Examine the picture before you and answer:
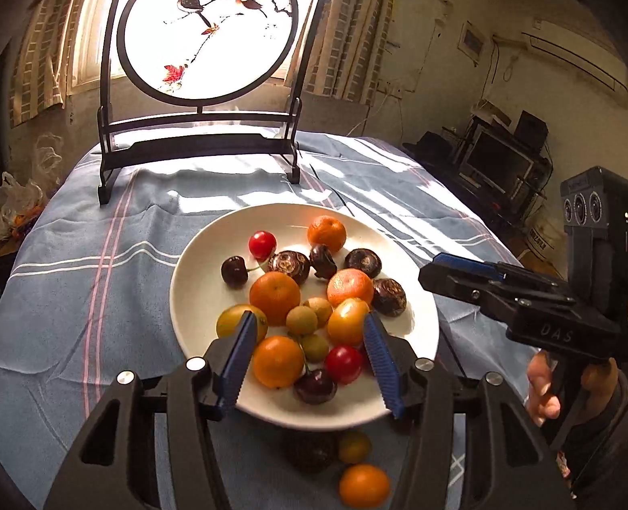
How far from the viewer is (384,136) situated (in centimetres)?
125.4

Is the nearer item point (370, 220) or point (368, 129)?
point (370, 220)

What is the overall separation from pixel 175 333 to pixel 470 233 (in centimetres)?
54.1

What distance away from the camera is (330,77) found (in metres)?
0.81

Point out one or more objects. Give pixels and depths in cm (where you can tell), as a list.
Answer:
- white plate (421,314): 23.5 cm
- orange fruit (364,485)
- blue striped tablecloth (90,280)
- black stand (199,51)
- dark fruit (310,450): 12.9 cm

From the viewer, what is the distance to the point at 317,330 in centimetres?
20.5

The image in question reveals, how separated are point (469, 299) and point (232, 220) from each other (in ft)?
0.79

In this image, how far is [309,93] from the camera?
95.6cm

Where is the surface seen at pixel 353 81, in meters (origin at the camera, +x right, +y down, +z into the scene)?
(0.176, -0.748, 0.873)

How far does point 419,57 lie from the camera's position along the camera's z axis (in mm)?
973

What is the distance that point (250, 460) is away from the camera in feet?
0.41

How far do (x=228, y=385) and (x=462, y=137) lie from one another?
1710mm

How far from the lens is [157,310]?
18.0 cm

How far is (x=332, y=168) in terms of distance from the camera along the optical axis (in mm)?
514

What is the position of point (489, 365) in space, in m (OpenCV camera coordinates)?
(0.211, 0.132, 0.220)

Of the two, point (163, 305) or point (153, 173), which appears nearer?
point (163, 305)

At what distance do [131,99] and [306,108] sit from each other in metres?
0.80

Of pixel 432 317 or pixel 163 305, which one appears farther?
pixel 432 317
